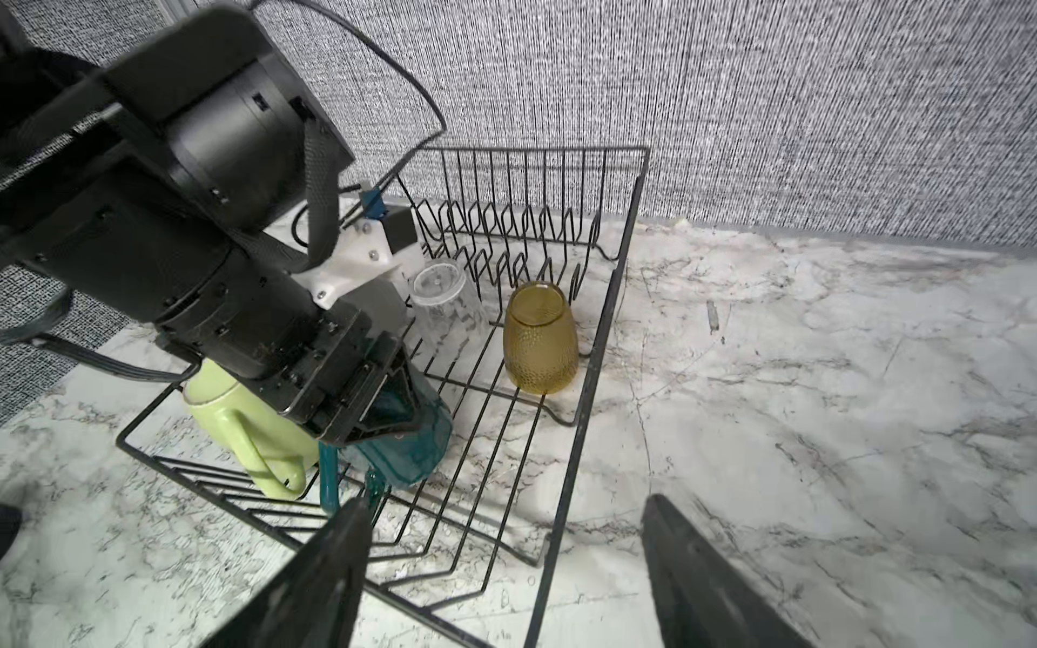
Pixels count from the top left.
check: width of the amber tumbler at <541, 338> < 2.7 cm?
No.
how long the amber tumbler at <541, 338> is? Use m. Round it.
Somewhere around 0.10 m.
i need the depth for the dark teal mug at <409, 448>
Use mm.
The camera is 255 mm from the dark teal mug at <409, 448>.
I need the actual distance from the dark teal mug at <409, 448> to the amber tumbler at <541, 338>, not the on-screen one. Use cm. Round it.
Approximately 13 cm.
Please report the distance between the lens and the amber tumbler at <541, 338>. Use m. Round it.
It's about 0.30 m away.
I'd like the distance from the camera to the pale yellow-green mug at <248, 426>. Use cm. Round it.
Looks like 28 cm.
